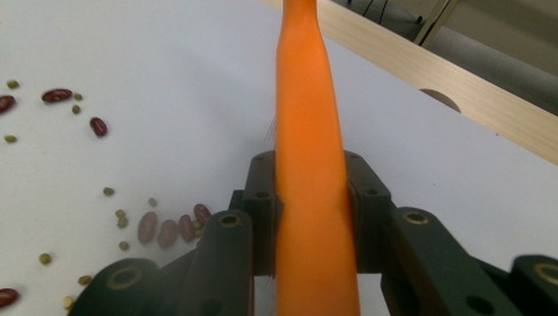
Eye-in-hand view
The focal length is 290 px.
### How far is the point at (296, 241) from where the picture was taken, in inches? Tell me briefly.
The depth of the point at (296, 241) is 2.8 in.

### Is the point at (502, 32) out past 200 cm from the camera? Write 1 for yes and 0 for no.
0

